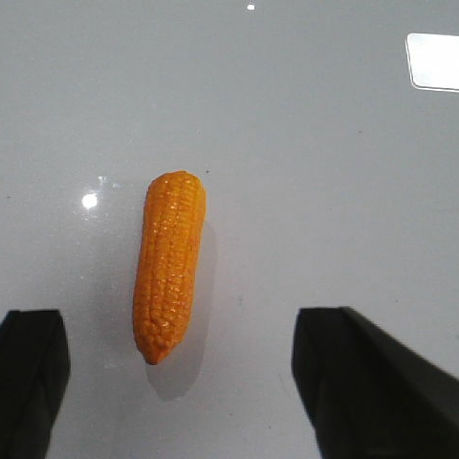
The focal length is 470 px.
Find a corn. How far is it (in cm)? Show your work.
Position in the image: (175, 205)
Opposite edges: (156, 363), (179, 171)
Apparent size = √((179 − 156)² + (363 − 171)²) = 193 px
Real size ≈ 13.2 cm
Depth = focal length × real size / apparent size = 470 × 13.2 / 193 = 32.1 cm
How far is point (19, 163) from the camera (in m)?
0.40
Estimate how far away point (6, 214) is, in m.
0.37
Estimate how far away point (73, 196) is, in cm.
37.9
